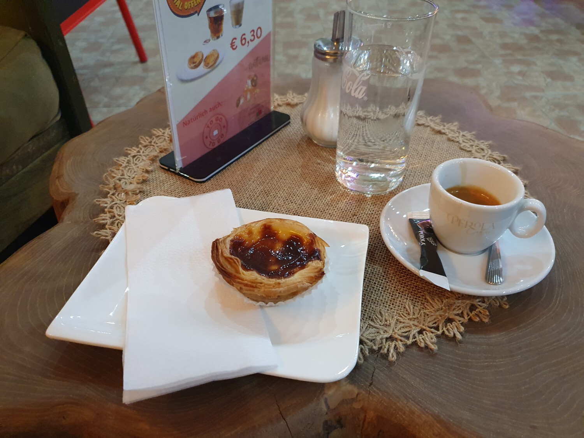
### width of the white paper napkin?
About 8.6 centimeters across.

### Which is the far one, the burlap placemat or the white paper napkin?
The burlap placemat is further.

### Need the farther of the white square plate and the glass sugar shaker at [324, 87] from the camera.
The glass sugar shaker, I'd say.

